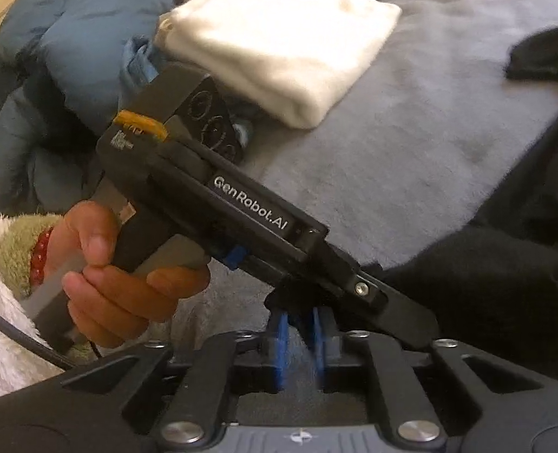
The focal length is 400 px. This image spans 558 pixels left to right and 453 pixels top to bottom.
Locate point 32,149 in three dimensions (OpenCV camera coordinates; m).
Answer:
(-0.466, -0.142, 0.653)

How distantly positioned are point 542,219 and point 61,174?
74.8cm

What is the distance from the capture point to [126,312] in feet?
0.65

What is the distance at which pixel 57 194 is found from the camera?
66.7 centimetres

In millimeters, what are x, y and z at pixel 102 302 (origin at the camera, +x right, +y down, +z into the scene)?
(-93, 40, 195)

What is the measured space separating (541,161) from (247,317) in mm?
238

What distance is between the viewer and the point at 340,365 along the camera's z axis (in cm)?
8.9

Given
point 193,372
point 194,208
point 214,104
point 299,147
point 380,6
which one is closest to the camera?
point 193,372

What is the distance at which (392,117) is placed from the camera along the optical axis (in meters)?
0.36

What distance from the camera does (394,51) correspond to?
17.78 inches

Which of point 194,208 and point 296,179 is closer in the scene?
point 194,208

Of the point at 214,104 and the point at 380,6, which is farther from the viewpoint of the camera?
the point at 380,6

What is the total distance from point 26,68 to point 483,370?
2.876 ft

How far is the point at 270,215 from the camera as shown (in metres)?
0.15

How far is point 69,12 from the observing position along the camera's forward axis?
0.62 m

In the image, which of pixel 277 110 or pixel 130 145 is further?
pixel 277 110

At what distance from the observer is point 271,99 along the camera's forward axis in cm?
41.6

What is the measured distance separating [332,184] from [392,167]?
0.05 m

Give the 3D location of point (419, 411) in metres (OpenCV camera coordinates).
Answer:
(0.025, 0.034, 0.065)

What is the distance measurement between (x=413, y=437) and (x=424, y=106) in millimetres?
340

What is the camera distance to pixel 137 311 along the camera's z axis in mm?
198

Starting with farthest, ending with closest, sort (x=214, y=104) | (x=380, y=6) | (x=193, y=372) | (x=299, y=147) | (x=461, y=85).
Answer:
(x=380, y=6) → (x=299, y=147) → (x=461, y=85) → (x=214, y=104) → (x=193, y=372)
